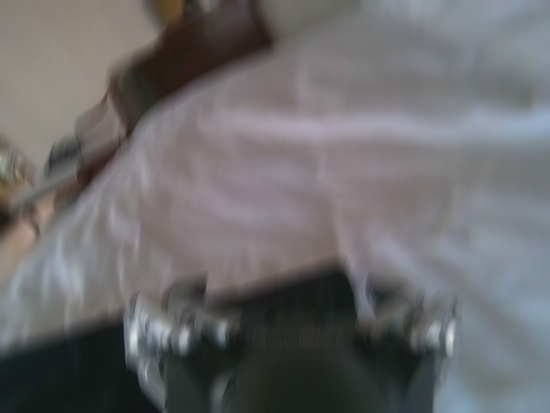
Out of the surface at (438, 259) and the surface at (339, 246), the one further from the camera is the surface at (339, 246).
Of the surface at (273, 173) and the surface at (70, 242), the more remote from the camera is the surface at (70, 242).
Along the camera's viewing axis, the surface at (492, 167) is thirty-two centimetres out.
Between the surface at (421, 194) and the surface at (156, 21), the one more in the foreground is the surface at (421, 194).
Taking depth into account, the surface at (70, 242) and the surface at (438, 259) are seventy centimetres apart.
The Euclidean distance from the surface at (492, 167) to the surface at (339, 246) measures seventeen centimetres.
